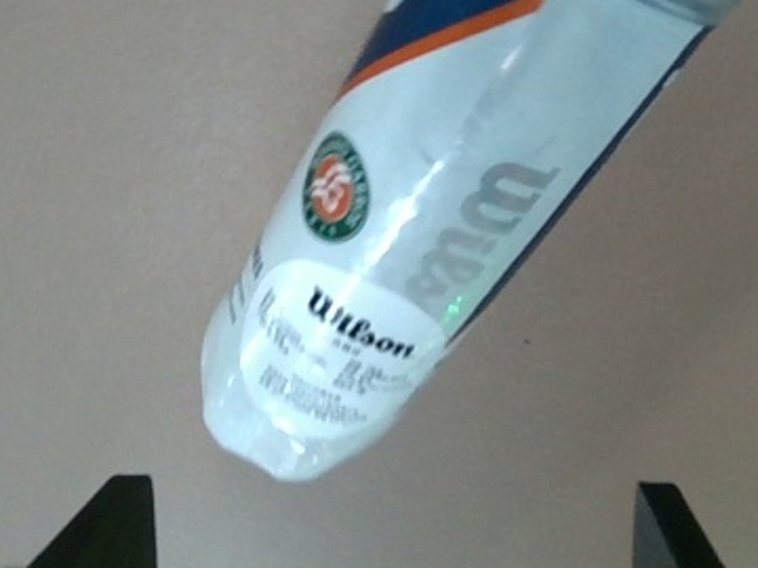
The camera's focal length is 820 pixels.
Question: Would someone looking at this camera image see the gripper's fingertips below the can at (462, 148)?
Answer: Yes.

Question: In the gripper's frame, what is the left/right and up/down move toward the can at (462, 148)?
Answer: Go 1.4 centimetres right and 7.6 centimetres up.

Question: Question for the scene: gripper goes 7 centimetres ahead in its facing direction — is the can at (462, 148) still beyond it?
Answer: No.

